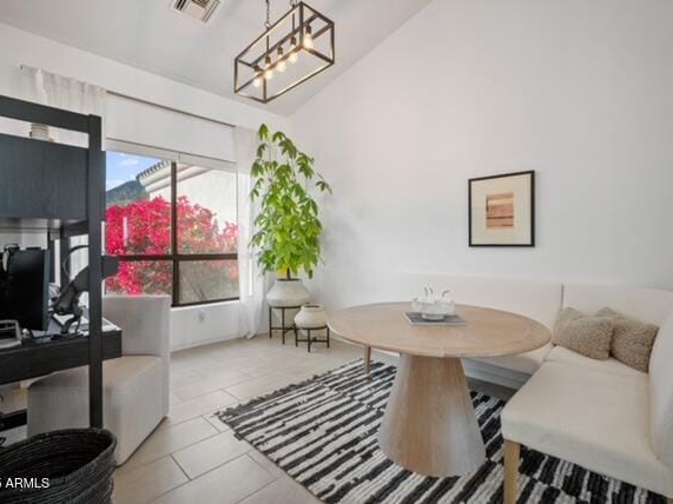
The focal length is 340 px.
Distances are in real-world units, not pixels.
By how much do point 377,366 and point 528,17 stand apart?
10.4ft

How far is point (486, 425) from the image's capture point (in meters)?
2.08

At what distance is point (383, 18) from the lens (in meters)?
3.26

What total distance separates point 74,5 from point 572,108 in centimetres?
377

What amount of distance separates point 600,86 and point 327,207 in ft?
9.26

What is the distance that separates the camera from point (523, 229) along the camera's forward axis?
2685 mm

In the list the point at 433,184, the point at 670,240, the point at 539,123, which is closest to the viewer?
the point at 670,240

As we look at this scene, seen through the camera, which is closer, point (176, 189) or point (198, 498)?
point (198, 498)

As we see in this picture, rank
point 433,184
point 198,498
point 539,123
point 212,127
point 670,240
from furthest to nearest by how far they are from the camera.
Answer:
1. point 212,127
2. point 433,184
3. point 539,123
4. point 670,240
5. point 198,498

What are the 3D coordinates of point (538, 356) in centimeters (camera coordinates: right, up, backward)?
(128, -66, -213)

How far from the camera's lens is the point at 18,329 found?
154 cm

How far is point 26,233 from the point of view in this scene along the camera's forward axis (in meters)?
2.62

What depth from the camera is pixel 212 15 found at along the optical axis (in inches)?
111

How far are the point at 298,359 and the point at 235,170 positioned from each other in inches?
91.9

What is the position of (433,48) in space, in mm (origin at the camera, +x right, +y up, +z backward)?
(921, 1932, -3195)

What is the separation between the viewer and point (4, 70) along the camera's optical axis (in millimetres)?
2638

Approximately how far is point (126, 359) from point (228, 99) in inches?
120

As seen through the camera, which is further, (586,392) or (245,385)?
(245,385)

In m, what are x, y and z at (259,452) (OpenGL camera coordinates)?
(-0.41, -1.09, -1.84)

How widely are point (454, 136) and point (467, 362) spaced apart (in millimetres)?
2032

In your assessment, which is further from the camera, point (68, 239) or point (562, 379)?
point (68, 239)

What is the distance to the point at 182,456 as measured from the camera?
1816 mm

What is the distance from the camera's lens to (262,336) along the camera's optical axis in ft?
13.9
